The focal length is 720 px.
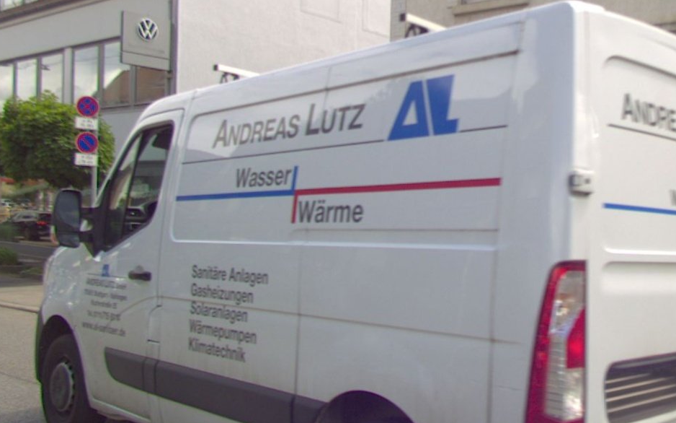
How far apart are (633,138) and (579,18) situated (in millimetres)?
470

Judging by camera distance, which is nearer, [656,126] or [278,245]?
[656,126]

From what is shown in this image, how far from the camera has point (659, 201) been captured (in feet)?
6.37

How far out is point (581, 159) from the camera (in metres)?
2.19

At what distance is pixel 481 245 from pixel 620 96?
2.28 ft

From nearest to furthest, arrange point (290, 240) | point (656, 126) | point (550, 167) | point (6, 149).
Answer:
point (656, 126)
point (550, 167)
point (290, 240)
point (6, 149)

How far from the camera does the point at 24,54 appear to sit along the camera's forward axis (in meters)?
24.7

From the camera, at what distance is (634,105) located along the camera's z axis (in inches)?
80.9

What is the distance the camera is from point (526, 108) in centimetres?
238

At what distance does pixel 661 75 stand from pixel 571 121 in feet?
1.04

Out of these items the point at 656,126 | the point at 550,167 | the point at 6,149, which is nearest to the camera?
the point at 656,126

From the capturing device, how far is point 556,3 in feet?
7.83

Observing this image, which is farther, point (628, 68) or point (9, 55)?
point (9, 55)

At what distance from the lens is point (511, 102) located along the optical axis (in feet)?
8.02

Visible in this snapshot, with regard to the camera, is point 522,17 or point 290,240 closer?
point 522,17

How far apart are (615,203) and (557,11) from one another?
705 mm

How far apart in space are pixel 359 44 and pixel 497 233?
1.24 m

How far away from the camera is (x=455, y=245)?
8.10 ft

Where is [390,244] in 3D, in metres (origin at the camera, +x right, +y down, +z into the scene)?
(0.20, 0.12, 2.71)

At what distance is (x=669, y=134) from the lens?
1972 millimetres

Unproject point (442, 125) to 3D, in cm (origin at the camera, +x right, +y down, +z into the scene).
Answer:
(40, -32, 269)

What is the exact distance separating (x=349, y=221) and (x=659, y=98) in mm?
1390

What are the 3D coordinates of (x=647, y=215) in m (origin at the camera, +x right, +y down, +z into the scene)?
(0.90, 0.01, 1.98)
